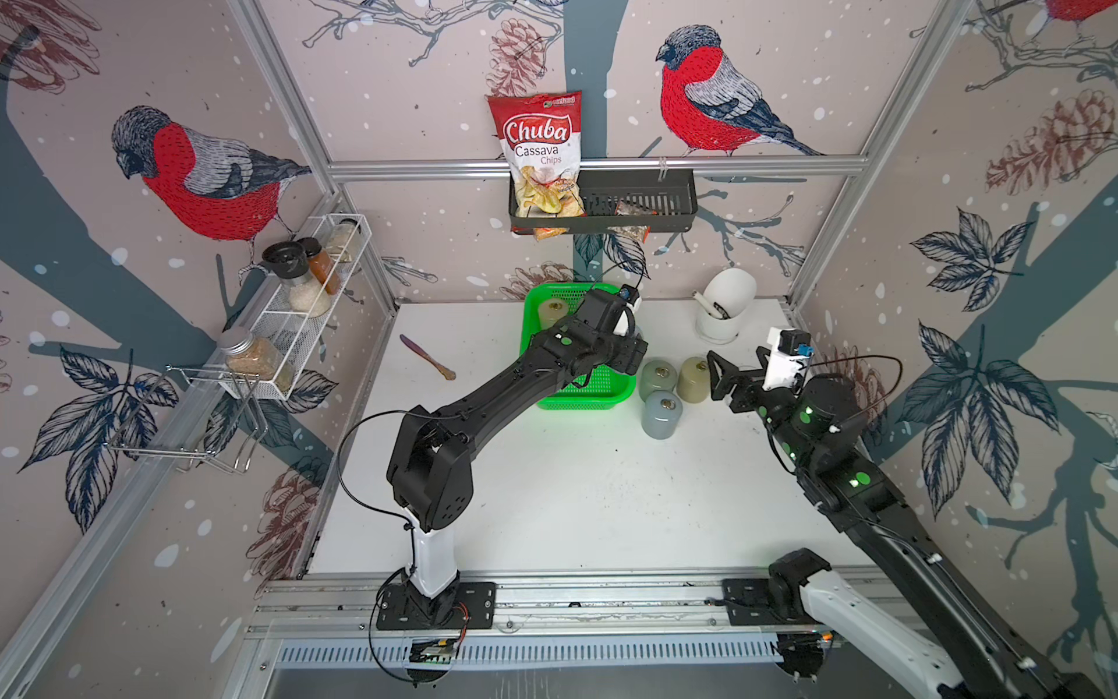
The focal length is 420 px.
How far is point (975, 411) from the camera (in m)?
0.72
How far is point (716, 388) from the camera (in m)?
0.64
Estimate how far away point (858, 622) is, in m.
0.55
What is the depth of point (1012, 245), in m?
0.65
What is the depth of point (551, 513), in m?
0.85
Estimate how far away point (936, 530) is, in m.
0.81
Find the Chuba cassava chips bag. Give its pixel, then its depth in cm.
(543, 165), 85.1 cm
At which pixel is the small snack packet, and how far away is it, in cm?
(626, 209), 92.5 cm
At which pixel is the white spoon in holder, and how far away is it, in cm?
(714, 311), 106.5 cm
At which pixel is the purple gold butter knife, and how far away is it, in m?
(411, 345), 1.130 m
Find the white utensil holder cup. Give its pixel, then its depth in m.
(735, 289), 1.077 m
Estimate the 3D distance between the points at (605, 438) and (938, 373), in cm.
65.2
